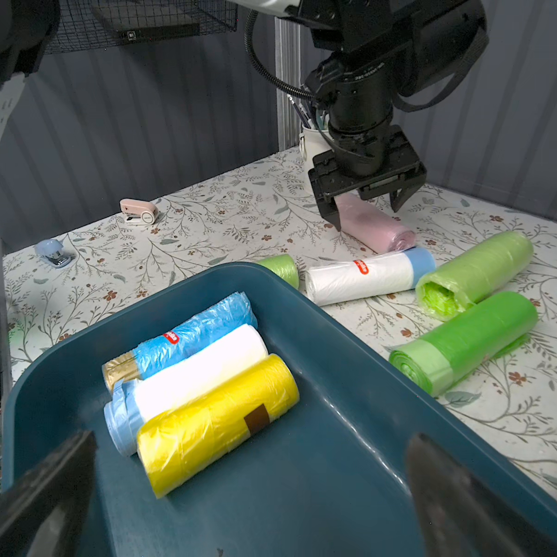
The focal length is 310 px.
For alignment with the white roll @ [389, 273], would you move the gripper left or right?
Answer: right
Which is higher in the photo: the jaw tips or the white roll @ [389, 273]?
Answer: the white roll @ [389, 273]
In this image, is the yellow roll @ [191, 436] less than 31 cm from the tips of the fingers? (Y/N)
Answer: Y
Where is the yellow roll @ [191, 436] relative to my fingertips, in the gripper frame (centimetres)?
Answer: 4.8 cm to the left; 11.5 cm down; 9.4 cm forward
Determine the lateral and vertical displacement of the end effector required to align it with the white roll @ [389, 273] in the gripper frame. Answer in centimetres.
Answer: 15.5 cm to the right; 7.4 cm down
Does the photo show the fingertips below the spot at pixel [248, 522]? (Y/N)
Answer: N
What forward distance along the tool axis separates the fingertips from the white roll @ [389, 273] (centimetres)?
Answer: approx. 26.3 cm
